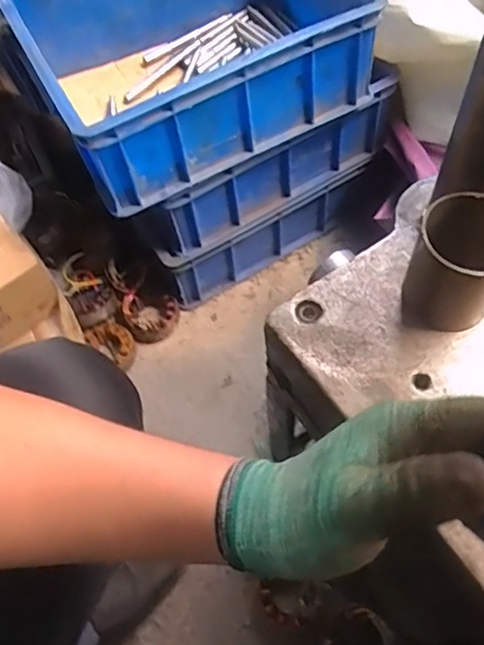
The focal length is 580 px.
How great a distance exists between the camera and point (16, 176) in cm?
78.7

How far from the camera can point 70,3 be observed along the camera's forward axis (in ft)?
2.48

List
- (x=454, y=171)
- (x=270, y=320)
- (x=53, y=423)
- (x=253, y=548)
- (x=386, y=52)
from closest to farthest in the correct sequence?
(x=253, y=548), (x=53, y=423), (x=454, y=171), (x=270, y=320), (x=386, y=52)

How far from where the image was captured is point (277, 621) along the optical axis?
0.74 meters

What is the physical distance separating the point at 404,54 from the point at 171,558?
0.72m

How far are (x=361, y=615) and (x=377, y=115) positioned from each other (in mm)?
678

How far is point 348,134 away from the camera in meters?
0.86

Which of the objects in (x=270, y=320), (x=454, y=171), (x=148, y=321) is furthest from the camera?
(x=148, y=321)

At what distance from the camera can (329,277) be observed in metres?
0.48

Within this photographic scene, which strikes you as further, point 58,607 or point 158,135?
point 158,135

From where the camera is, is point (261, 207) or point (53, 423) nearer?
point (53, 423)

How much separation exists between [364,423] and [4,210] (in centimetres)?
66.9

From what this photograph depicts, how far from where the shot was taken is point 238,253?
0.93 m

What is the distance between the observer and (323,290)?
474 millimetres

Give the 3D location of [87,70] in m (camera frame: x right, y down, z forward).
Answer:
(-0.225, -0.371, 0.853)

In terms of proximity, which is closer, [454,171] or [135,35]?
[454,171]

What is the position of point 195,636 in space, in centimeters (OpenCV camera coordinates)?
(-5.6, 39.3, 75.9)

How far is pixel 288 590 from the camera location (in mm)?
742

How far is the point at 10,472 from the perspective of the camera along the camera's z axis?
0.32 m

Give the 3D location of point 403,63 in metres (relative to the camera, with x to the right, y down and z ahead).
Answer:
(0.234, -0.375, 0.807)

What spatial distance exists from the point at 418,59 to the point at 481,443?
67.1 cm

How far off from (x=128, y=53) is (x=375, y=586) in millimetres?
817

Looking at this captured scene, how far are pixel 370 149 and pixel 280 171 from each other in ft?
0.56
